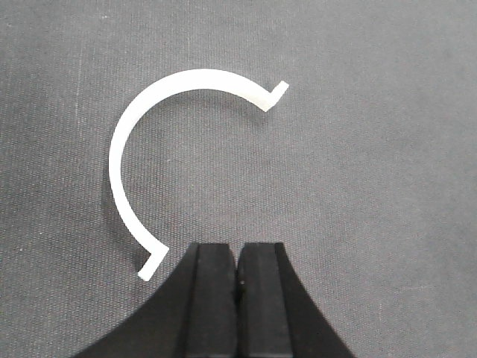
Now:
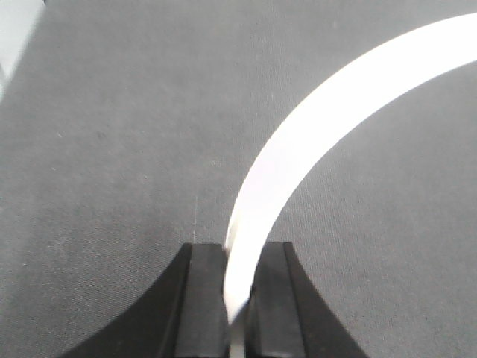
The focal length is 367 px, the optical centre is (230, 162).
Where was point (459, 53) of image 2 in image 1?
out of view
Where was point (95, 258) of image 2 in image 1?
out of view
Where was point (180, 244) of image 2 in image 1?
[58, 118]
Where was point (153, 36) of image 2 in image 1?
out of view
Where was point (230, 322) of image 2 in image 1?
moved
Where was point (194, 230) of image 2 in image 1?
[77, 102]
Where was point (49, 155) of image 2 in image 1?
out of view
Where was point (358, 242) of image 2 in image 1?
[266, 127]
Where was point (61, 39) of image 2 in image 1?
out of view
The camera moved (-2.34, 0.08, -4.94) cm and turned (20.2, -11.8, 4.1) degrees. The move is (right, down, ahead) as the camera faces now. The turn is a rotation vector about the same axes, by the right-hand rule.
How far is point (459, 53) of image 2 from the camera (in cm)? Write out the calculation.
In image 1: out of view, so can't triangulate
Depth ≈ 8.2 cm
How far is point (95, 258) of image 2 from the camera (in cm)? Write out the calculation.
In image 1: out of view, so can't triangulate
Depth ≈ 34.3 cm
